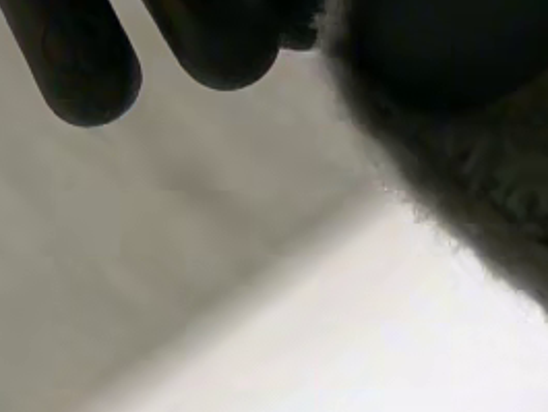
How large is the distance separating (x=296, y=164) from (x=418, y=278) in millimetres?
192

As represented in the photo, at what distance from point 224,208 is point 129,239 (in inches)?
3.09

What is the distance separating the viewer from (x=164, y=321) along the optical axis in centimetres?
63.2

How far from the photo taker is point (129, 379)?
607mm

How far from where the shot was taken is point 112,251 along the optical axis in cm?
61.4

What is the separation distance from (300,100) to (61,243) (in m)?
0.223

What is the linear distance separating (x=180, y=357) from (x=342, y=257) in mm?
134

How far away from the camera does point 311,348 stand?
50.4 cm

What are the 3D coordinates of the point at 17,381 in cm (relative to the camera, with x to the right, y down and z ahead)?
(-17.6, 11.9, 58.9)

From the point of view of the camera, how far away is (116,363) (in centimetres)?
61.7

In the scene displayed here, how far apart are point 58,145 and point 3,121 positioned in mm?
42

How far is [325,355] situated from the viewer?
0.491 metres

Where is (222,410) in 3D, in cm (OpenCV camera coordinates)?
(-2.9, 11.8, 49.5)

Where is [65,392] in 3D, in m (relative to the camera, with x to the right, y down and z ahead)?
(-0.146, 0.129, 0.602)

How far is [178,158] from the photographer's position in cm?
63.4

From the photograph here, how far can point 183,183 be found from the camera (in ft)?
2.087

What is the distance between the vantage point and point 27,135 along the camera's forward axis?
587 mm
